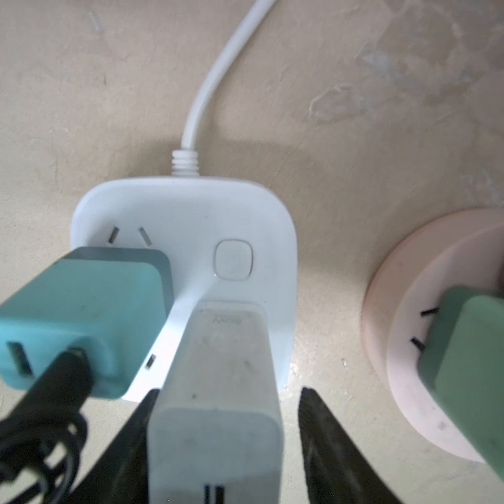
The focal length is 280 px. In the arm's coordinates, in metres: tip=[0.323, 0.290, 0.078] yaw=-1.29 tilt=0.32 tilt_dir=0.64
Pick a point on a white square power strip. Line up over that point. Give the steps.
White square power strip: at (182, 209)
Where the gripper would land: (229, 410)
Error right in the picture ≈ -0.022 m
Error up in the picture ≈ 0.061 m
Picture right, in the arm's axes = (cos(yaw), sin(yaw)) = (cos(-1.29), sin(-1.29)) = (0.277, -0.961)
Picture up, in the arm's axes = (-sin(yaw), cos(yaw)) = (0.961, 0.277)
Move = error right * picture right + error up * picture up = -0.022 * (0.277, -0.961) + 0.061 * (0.961, 0.277) = (0.053, 0.038) m
Goal = tip + move = (0.323, 0.290) + (0.053, 0.038) = (0.376, 0.328) m
Length of the move = sqrt(0.053^2 + 0.038^2) = 0.065 m
Lined up before the move (within 0.02 m)? 0.065 >= 0.02, so no
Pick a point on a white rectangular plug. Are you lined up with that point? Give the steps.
White rectangular plug: at (214, 440)
Where the gripper would land: (229, 410)
Error right in the picture ≈ 0.001 m
Error up in the picture ≈ 0.016 m, ignoring height (the point only appears below the landing spot because of the viewpoint)
Picture right, in the arm's axes = (cos(yaw), sin(yaw)) = (cos(-1.29), sin(-1.29)) = (0.277, -0.961)
Picture up, in the arm's axes = (-sin(yaw), cos(yaw)) = (0.961, 0.277)
Move = error right * picture right + error up * picture up = 0.001 * (0.277, -0.961) + 0.016 * (0.961, 0.277) = (0.016, 0.003) m
Goal = tip + move = (0.323, 0.290) + (0.016, 0.003) = (0.339, 0.293) m
Length of the move = sqrt(0.016^2 + 0.003^2) = 0.016 m
Lined up (within 0.02 m)? 0.016 < 0.02, so yes
